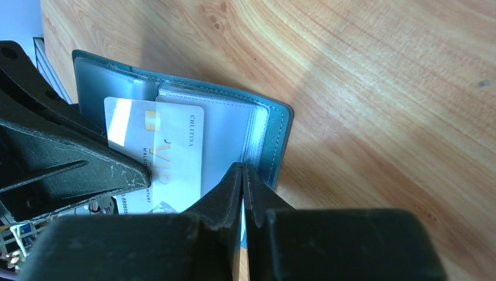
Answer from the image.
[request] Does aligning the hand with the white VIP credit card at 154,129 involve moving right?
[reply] no
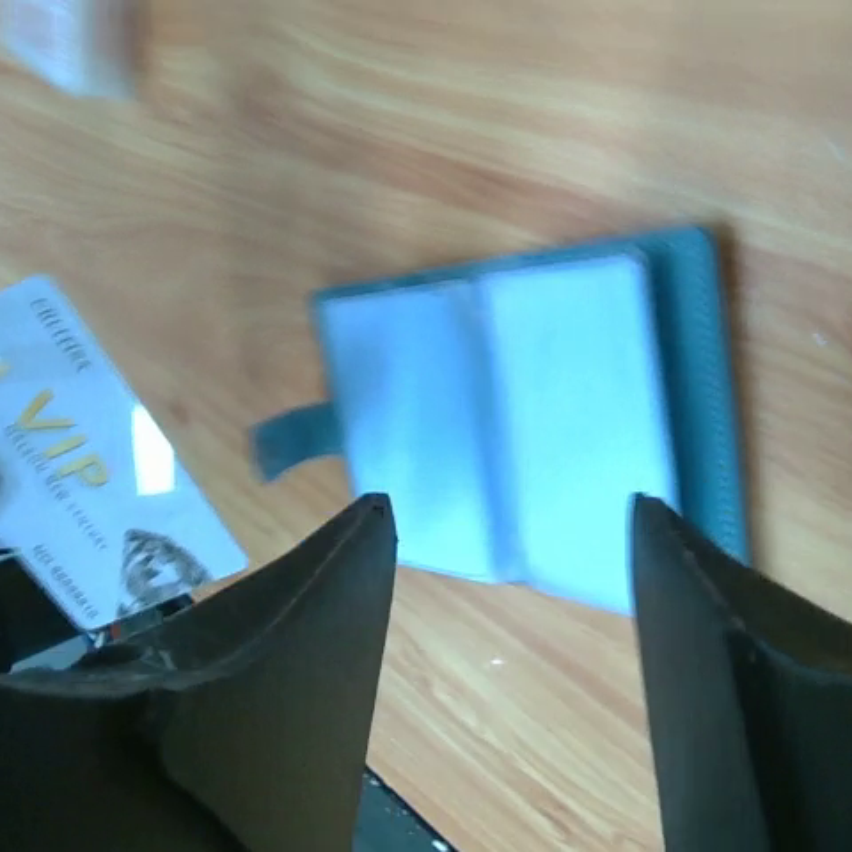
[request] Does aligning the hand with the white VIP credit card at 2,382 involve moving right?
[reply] no
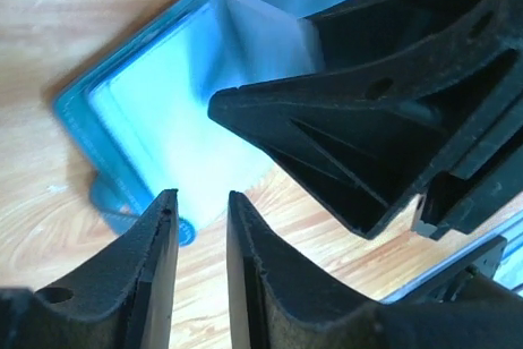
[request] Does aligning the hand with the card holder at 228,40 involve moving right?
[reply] yes
